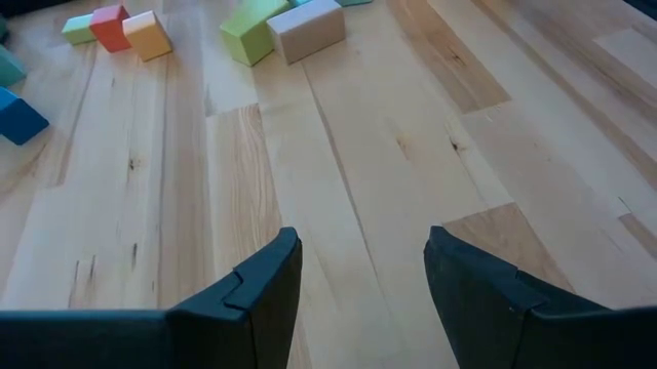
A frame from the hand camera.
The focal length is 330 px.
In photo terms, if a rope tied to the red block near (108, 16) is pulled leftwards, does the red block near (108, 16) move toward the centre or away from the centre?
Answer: away from the centre
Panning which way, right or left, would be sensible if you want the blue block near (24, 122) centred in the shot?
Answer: left
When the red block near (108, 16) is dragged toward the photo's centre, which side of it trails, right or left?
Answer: left
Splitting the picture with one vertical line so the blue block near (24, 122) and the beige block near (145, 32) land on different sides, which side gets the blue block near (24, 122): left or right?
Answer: left
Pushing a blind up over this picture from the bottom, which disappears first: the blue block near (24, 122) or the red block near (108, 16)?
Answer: the blue block
